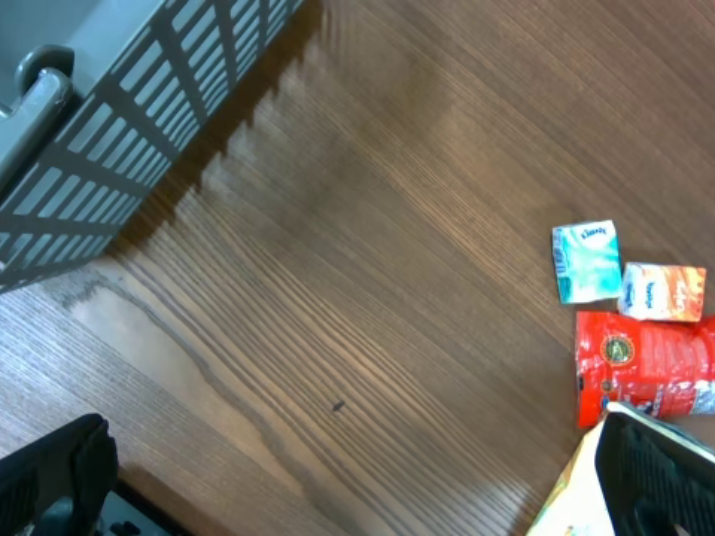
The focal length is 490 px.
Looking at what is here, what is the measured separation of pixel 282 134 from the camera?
0.432m

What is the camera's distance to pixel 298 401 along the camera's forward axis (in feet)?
1.430

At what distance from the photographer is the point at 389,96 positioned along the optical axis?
44.4 centimetres

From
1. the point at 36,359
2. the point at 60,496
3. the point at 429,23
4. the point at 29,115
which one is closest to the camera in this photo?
the point at 60,496

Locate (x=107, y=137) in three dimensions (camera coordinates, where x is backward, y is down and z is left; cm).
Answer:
(-23.3, -6.3, 12.1)

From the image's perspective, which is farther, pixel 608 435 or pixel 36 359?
pixel 36 359

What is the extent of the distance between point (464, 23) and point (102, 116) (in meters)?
0.358

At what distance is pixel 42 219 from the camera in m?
0.234

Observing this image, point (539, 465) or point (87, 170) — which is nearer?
point (87, 170)

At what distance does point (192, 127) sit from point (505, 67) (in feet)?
0.964

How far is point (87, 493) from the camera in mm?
86

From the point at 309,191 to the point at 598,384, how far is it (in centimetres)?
32.7

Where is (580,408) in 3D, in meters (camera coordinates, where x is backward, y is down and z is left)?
(-0.467, 0.137, -0.216)

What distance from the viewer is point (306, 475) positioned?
0.437 m

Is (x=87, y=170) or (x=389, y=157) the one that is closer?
(x=87, y=170)

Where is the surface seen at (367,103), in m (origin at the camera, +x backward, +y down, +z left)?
(-0.441, -0.150, -0.009)

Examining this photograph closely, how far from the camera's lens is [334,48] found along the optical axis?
43.7 cm

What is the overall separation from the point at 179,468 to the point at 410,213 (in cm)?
30.7

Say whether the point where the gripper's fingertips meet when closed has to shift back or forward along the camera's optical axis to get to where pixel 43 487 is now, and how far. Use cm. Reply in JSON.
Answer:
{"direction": "back", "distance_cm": 2.0}

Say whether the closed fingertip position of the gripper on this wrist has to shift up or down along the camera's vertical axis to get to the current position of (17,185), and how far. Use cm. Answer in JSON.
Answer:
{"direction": "up", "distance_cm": 6.7}

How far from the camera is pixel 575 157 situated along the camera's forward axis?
1.531 feet

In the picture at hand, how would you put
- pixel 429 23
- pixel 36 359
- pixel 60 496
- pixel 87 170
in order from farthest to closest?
pixel 429 23 → pixel 36 359 → pixel 87 170 → pixel 60 496

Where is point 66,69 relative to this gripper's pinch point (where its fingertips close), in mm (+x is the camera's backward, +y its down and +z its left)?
(-89, -110, 111)

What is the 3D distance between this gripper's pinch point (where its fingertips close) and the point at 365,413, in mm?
362

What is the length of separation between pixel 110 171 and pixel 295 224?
0.186 m

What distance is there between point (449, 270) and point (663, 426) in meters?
0.258

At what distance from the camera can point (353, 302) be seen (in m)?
0.441
